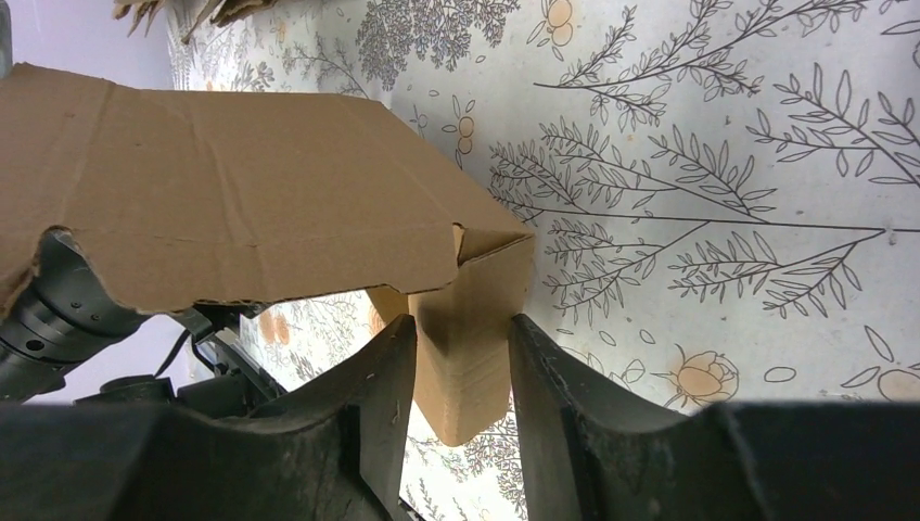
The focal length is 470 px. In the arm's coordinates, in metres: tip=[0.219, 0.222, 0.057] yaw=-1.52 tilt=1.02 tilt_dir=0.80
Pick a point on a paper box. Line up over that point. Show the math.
Paper box: at (228, 195)
Going straight down, the gripper lands at: (461, 323)
Gap right in the picture ≈ -0.014 m
Gap up in the picture ≈ 0.043 m
Picture right, in the arm's axes = (cos(yaw), sin(yaw)) = (cos(-1.52), sin(-1.52)) = (0.051, -0.999)
Picture up, in the arm's axes = (-sin(yaw), cos(yaw)) = (0.999, 0.051)
Move = gap right * picture right + gap up * picture up = -0.014 * (0.051, -0.999) + 0.043 * (0.999, 0.051) = (0.042, 0.016) m
Target = tip + move = (0.219, 0.222) + (0.042, 0.016) = (0.261, 0.238) m
Length of the move = sqrt(0.042^2 + 0.016^2) = 0.045 m
Lined up before the move (within 0.02 m)? 0.045 >= 0.02, so no
